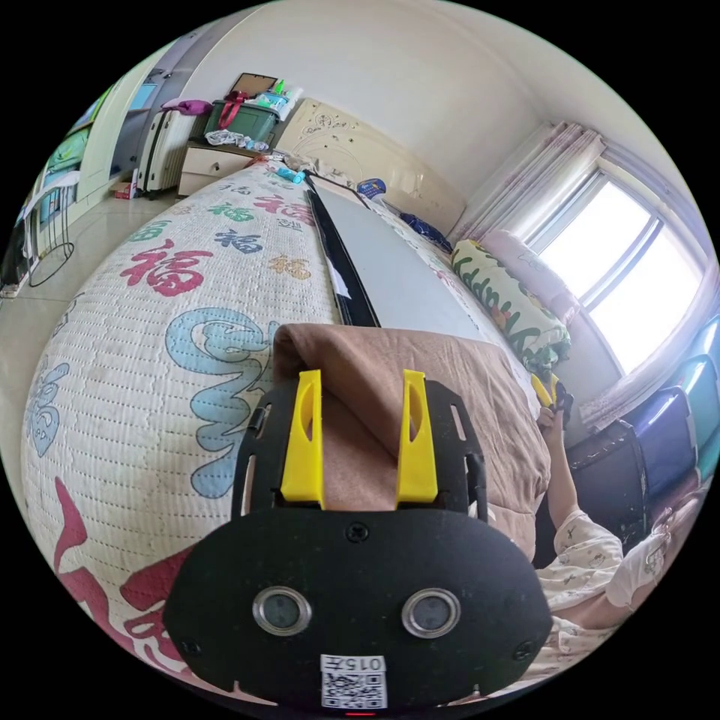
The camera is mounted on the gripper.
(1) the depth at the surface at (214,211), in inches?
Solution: 13.2 in
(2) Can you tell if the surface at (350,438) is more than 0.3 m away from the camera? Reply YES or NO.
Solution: NO
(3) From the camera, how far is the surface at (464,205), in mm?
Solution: 2085 mm
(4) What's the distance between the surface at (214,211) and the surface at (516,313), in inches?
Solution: 58.3 in
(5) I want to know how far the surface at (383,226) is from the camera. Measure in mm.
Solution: 1024 mm
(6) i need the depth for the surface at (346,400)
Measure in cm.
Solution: 20.7 cm
